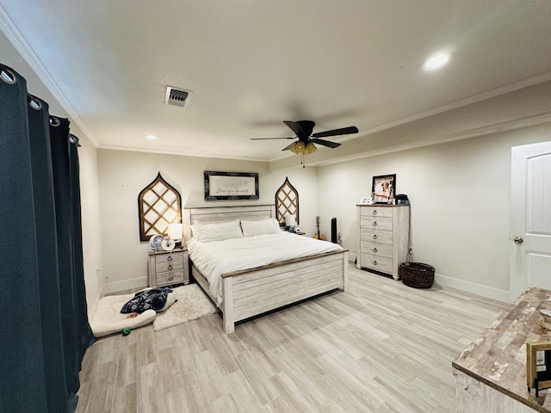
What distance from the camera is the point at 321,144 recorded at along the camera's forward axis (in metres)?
2.91

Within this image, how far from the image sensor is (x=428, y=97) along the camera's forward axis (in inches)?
84.9

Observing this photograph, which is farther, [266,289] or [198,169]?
[198,169]

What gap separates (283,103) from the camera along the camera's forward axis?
2244 millimetres

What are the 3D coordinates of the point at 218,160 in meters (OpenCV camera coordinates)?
(-1.23, -0.99, 4.71)

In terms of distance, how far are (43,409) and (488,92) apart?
3848mm

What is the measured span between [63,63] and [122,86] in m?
0.37

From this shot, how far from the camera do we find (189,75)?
1699 mm

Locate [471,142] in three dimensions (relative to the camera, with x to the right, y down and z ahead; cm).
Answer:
(289, -95, 324)

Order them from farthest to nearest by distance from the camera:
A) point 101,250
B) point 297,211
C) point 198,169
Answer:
1. point 297,211
2. point 198,169
3. point 101,250

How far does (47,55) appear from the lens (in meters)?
1.43

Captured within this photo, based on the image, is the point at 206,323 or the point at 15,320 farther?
the point at 206,323

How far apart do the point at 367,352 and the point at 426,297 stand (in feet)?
5.75

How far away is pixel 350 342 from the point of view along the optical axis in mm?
2281

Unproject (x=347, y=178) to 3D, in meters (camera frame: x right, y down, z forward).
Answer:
(1.70, -0.66, 5.19)

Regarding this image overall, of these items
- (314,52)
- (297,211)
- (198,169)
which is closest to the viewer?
(314,52)

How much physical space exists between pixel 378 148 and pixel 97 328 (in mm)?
4048

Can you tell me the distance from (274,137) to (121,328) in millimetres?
3173

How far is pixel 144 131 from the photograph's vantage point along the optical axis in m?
3.01

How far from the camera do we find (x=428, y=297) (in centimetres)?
324

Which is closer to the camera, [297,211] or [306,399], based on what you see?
[306,399]

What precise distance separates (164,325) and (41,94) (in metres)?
2.51

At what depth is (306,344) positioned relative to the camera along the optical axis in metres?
2.26
